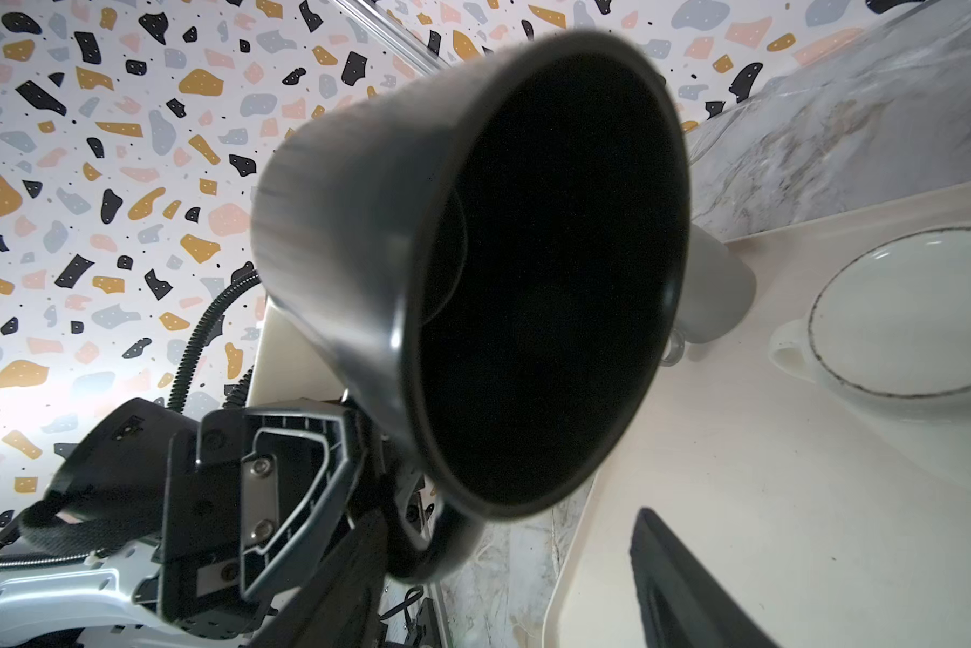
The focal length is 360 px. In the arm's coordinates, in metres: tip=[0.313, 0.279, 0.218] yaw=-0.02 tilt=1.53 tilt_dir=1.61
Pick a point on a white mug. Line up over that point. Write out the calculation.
White mug: pixel (918, 336)
Spot straight below the gripper: (512, 529)
Error right in the picture ≈ 0.106 m
Error up in the picture ≈ 0.062 m
Picture right, in the arm's axes = (cos(yaw), sin(yaw)) = (cos(-0.02), sin(-0.02)) = (1.000, -0.020)
Picture up, in the arm's axes = (-sin(yaw), cos(yaw)) = (0.020, 1.000)
Move = error right × picture right + error up × picture up = 0.106 × (1.000, -0.020) + 0.062 × (0.020, 1.000) = (0.107, 0.060) m
Goal = tip + move = (0.313, 0.279) + (0.107, 0.060) = (0.420, 0.339) m
Distance to move = √(0.107² + 0.060²) = 0.123 m
Lined up to begin with (within 0.02 m)? 0.123 ≥ 0.02, so no
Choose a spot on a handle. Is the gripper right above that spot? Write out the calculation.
Handle: pixel (442, 549)
Spot straight below the gripper: (512, 529)
Error right in the picture ≈ -0.008 m
Error up in the picture ≈ -0.006 m
Picture right, in the arm's axes = (cos(yaw), sin(yaw)) = (cos(-0.02), sin(-0.02)) = (1.000, -0.020)
Picture up, in the arm's axes = (-sin(yaw), cos(yaw)) = (0.020, 1.000)
Move = error right × picture right + error up × picture up = -0.008 × (1.000, -0.020) + (-0.006) × (0.020, 1.000) = (-0.008, -0.006) m
Goal = tip + move = (0.313, 0.279) + (-0.008, -0.006) = (0.305, 0.273) m
Distance to move = √((-0.008)² + (-0.006)²) = 0.010 m
Lined up (within 0.02 m)? 0.010 < 0.02, so yes
